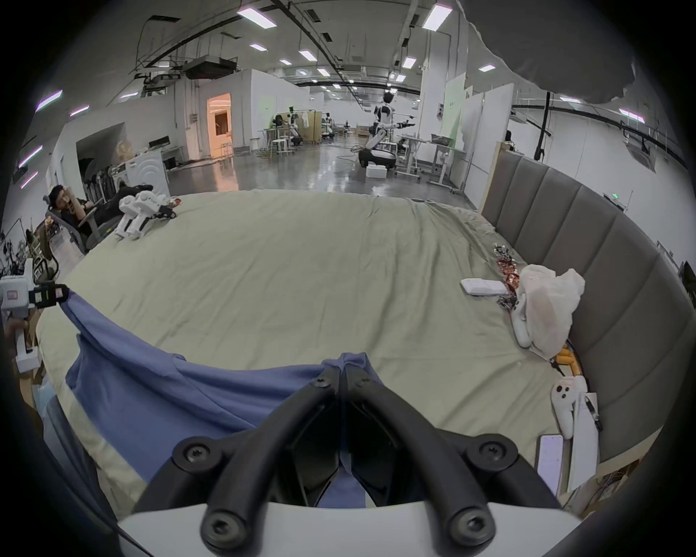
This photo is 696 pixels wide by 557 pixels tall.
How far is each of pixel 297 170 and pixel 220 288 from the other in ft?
11.915

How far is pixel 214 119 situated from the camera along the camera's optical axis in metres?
4.496

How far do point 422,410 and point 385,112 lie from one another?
4.074 metres

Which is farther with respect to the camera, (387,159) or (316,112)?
(316,112)

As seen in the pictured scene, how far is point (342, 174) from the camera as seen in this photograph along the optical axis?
3.160 meters

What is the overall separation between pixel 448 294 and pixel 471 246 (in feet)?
0.911

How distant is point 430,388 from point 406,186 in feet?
10.239

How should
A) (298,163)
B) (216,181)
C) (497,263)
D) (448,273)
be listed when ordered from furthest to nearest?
(298,163)
(216,181)
(497,263)
(448,273)

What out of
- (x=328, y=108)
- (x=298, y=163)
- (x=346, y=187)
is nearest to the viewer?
(x=346, y=187)

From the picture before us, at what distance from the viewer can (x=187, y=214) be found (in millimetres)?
700

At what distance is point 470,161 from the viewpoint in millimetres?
2493

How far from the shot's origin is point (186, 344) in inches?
11.31

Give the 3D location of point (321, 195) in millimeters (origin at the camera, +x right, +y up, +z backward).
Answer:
(-117, 366, -850)

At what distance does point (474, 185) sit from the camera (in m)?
2.371

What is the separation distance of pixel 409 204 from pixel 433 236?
283 millimetres

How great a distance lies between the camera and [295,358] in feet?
0.992

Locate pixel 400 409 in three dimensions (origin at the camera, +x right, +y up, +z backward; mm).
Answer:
(18, -46, -62)

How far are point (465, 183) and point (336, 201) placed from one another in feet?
9.698

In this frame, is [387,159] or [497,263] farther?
[387,159]

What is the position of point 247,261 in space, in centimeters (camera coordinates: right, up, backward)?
(-25.2, 4.3, -47.4)

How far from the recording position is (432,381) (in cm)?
28.4

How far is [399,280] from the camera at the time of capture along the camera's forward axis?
45.4cm

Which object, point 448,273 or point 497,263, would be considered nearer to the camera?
point 448,273
